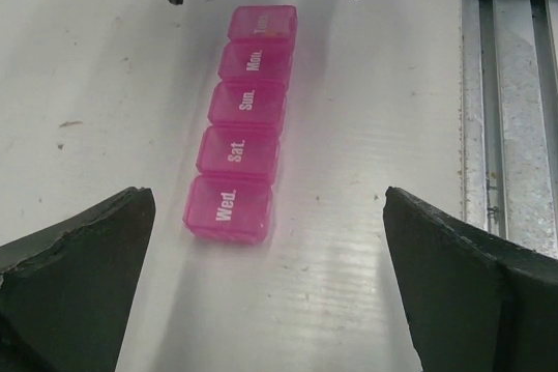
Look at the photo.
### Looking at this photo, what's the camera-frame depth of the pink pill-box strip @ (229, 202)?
The range from the camera to the pink pill-box strip @ (229, 202) is 190 millimeters.

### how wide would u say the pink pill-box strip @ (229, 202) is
The true width of the pink pill-box strip @ (229, 202) is 40 millimeters.

